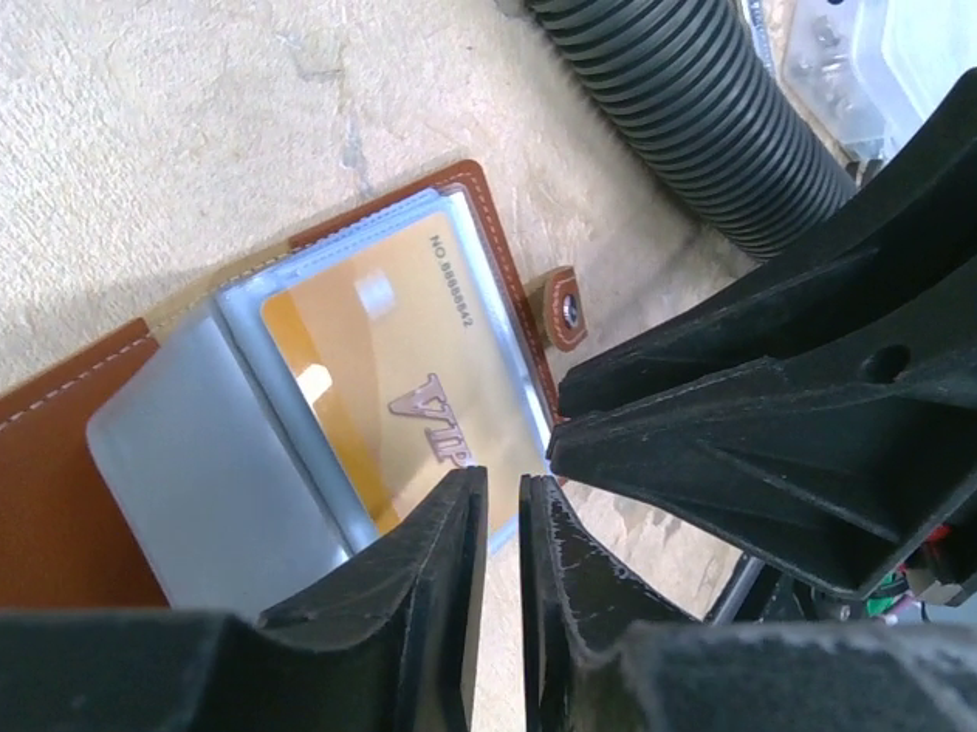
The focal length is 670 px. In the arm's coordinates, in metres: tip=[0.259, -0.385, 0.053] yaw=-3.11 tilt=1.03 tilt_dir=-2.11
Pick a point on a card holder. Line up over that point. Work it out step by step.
Card holder: at (0, 533)
Where the gripper would land: (431, 469)
Offset right in the picture ≈ -0.086 m
Offset up in the picture ≈ -0.003 m
Picture right, in the arm's axes = (cos(yaw), sin(yaw)) = (cos(-3.11), sin(-3.11)) = (-1.000, -0.032)
Picture up, in the arm's axes = (-sin(yaw), cos(yaw)) = (0.032, -1.000)
Move = offset right · picture right + offset up · picture up = -0.086 · (-1.000, -0.032) + (-0.003) · (0.032, -1.000) = (0.086, 0.006) m
Goal = tip + move = (0.259, -0.385) + (0.086, 0.006) = (0.345, -0.379) m
Distance to move = √(0.086² + 0.006²) = 0.086 m
Lined up before moving (within 0.02 m)? 0.086 ≥ 0.02, so no
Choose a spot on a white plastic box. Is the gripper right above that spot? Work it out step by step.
White plastic box: at (881, 53)
Where the gripper would land: (431, 469)
Offset right in the picture ≈ 0.192 m
Offset up in the picture ≈ 0.151 m
Picture right, in the arm's axes = (cos(yaw), sin(yaw)) = (cos(-3.11), sin(-3.11)) = (-1.000, -0.032)
Picture up, in the arm's axes = (-sin(yaw), cos(yaw)) = (0.032, -1.000)
Move = offset right · picture right + offset up · picture up = 0.192 · (-1.000, -0.032) + 0.151 · (0.032, -1.000) = (-0.187, -0.157) m
Goal = tip + move = (0.259, -0.385) + (-0.187, -0.157) = (0.072, -0.542) m
Distance to move = √((-0.187)² + (-0.157)²) = 0.244 m
Lined up (within 0.02 m)? 0.244 ≥ 0.02, so no
